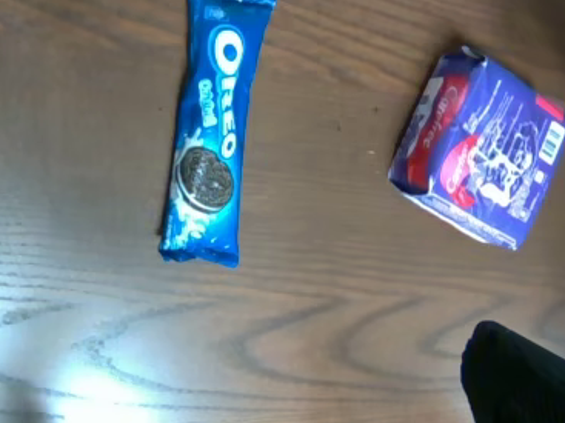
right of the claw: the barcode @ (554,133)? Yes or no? yes
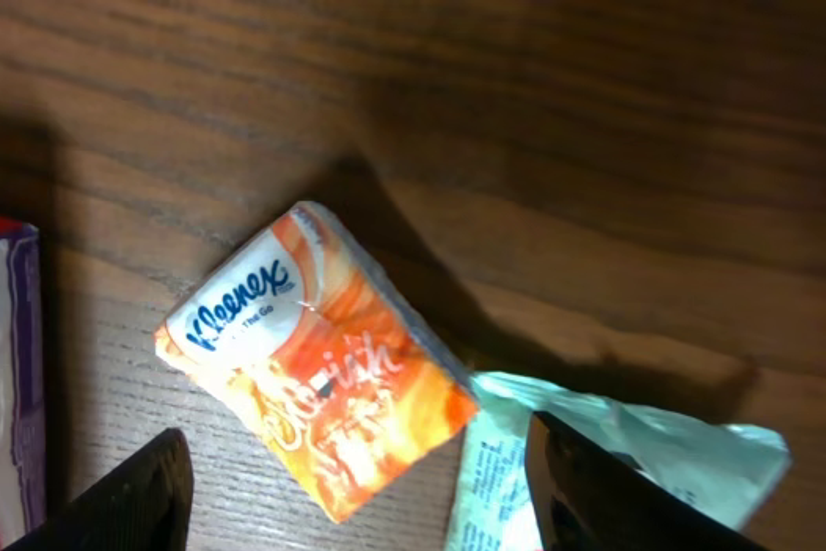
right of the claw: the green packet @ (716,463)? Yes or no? yes
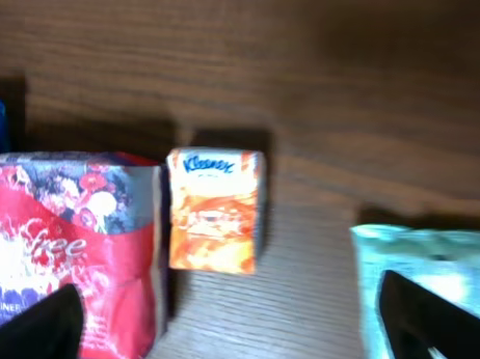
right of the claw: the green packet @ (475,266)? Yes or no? yes
